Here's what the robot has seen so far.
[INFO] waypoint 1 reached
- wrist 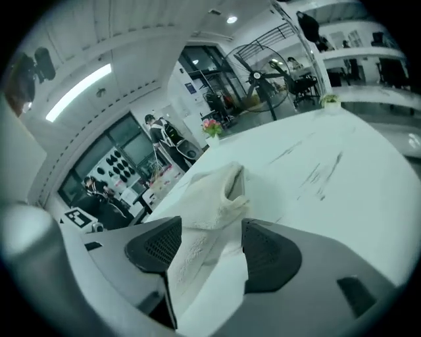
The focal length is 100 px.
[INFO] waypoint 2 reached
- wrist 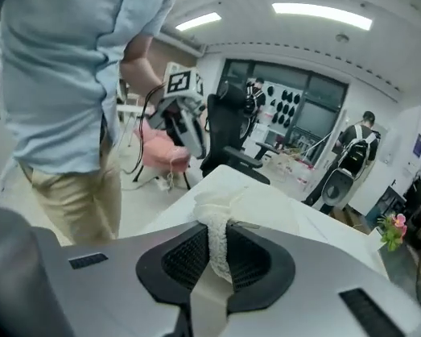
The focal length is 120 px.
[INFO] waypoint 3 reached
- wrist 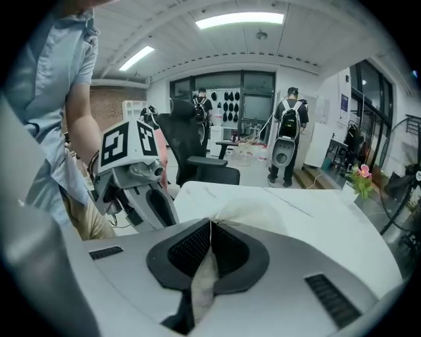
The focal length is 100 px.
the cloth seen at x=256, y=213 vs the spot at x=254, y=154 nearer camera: the cloth seen at x=256, y=213
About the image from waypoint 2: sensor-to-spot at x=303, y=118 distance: 2.31 m
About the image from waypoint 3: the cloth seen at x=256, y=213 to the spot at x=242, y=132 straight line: 3.06 m
